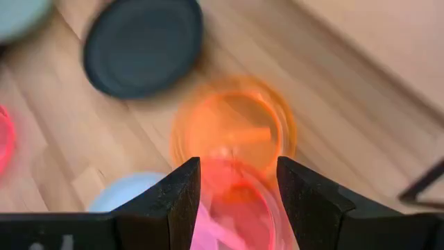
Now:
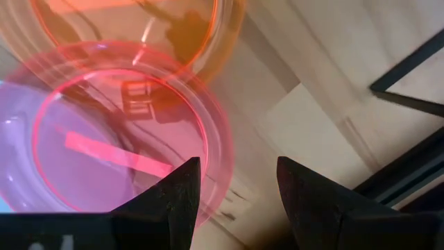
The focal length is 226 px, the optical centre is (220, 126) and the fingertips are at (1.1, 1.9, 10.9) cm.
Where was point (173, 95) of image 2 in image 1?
[253, 191]
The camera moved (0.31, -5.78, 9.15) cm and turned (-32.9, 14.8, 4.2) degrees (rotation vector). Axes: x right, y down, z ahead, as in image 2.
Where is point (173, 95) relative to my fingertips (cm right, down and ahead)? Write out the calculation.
In image 1: (253, 191)
Lens distortion: small
Corrected for the turn = (253, 191) rotated by (32.9, -14.8, -4.2) degrees = (192, 56)
Parallax in y = 56 − 95 = -39 px
Pixels from centre = 56 − 126 = -70 px
Depth = (focal length × move down − pixels from centre × move ahead) ÷ parallax = (226 × (-5.78) − (-70) × 9.15) ÷ (-39) = (-1306.28 − (-640.5)) ÷ (-39) = -665.78 ÷ (-39) = 17.1 cm
Right of the camera = (x − centre x) × depth ÷ focal length = (173 − 220) × 17.1 ÷ 226 = -3.6 cm
Down from the camera = (y − centre y) × depth ÷ focal length = (95 − 126) × 17.1 ÷ 226 = -2.3 cm
From the fingertips = (right, down, depth) − fingertips = (-3.6, -2.3, 17.1) − (1.1, 1.9, 10.9) = (-4.7, -4.2, 6.2) cm
Would closing now pinch that exact spot? no
